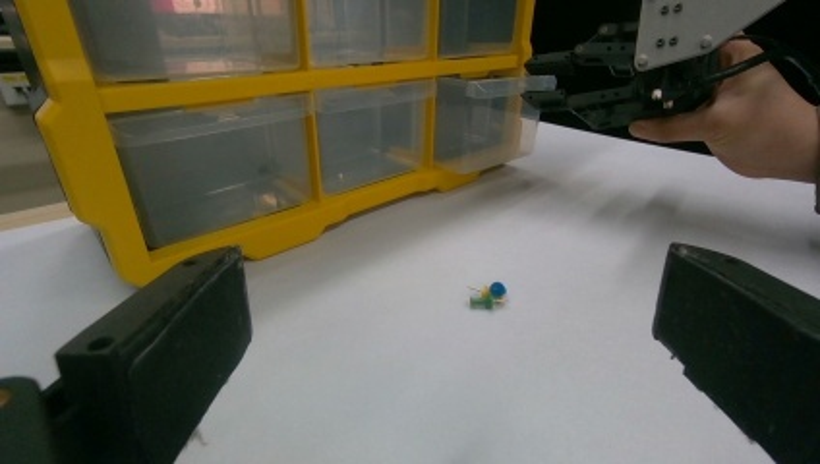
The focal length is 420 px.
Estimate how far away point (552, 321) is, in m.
0.25
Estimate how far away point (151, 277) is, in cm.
24.5
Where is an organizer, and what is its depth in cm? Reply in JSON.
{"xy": [246, 120], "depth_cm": 25.5}
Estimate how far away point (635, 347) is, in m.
0.23
